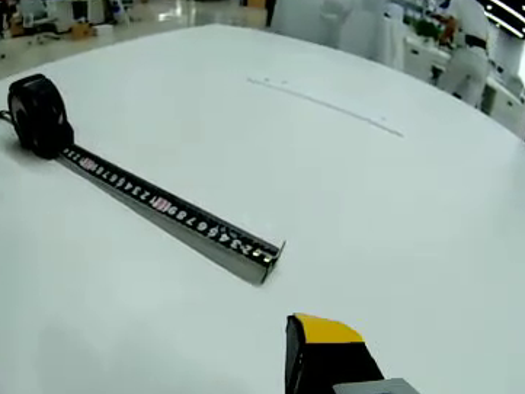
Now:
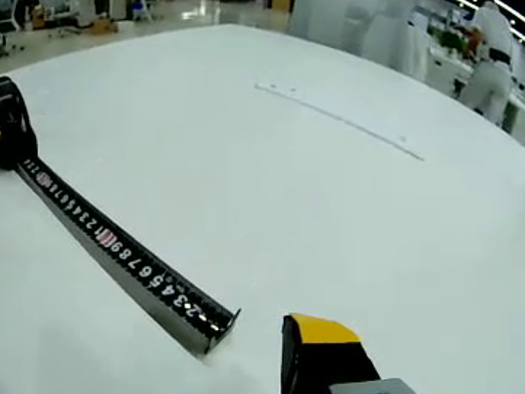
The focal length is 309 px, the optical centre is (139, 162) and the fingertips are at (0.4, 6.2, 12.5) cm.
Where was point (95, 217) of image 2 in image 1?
[147, 190]
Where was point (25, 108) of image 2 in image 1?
[62, 102]
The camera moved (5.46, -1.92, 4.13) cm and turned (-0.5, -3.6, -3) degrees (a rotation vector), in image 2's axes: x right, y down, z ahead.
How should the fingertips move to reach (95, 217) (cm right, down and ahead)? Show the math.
Match in image 1: (147, 190)
Lens distortion: small
Without the rotation = (147, 190) rotated by (0.5, 3.6, 3) degrees = (165, 188)
Shift in x = 165 − 95 = 70 px
Pixels from centre = 165 − 139 = 26 px
Depth = (focal length × move right − pixels from centre × move ahead) / shift = (309 × 5.46 − 26 × 4.13) / 70 = (1687.14 − 107.38) / 70 = 1579.76 / 70 = 22.6 cm
Right of the camera = (x − centre x) × depth / focal length = (95 − 139) × 22.6 / 309 = -3.2 cm
Down from the camera = (y − centre y) × depth / focal length = (217 − 162) × 22.6 / 309 = 4.0 cm
Offset = (right, down, depth) − fingertips = (-3.2, 4.0, 22.6) − (0.4, 6.2, 12.5) = (-3.6, -2.2, 10.1) cm
Between the fingers? no
